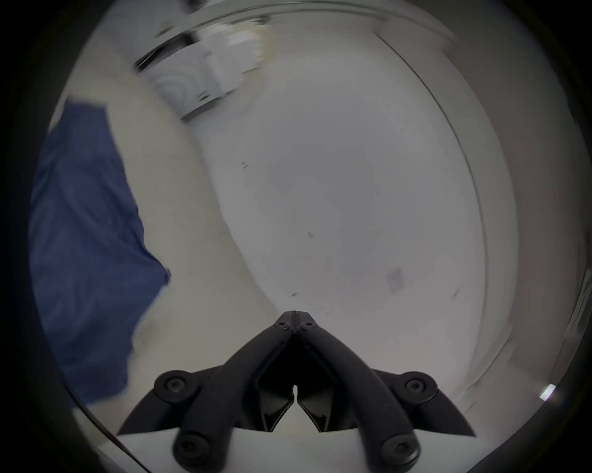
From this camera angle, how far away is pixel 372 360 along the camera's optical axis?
138.5 cm

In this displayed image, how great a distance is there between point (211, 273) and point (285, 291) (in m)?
0.685

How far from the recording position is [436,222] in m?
1.347

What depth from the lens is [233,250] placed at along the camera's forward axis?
1.119 metres

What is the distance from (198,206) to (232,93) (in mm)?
1073

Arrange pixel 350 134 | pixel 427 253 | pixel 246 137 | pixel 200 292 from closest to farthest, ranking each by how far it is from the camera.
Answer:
pixel 200 292 → pixel 246 137 → pixel 350 134 → pixel 427 253

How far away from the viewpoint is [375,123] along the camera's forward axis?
1.201m

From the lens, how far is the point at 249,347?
6.9 centimetres

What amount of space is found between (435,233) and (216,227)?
1.852m

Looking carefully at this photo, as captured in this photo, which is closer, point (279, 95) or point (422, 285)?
point (279, 95)

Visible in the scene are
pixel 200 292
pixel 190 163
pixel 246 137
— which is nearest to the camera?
pixel 200 292

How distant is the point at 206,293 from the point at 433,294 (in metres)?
2.028

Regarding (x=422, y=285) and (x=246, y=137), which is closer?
(x=246, y=137)

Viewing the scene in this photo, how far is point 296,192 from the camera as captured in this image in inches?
45.77

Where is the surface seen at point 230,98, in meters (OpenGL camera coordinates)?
(-0.522, 1.093, -1.028)

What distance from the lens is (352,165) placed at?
121.2 cm

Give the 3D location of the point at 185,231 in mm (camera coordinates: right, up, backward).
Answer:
(-364, 18, -498)

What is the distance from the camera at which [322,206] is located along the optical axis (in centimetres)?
119.8

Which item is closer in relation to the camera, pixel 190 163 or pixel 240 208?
pixel 190 163

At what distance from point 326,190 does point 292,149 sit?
0.385 metres

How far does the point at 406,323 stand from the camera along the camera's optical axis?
55.18 inches

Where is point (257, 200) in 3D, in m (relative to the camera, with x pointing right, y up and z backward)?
(-0.260, 0.244, -1.127)

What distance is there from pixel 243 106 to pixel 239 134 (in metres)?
0.269
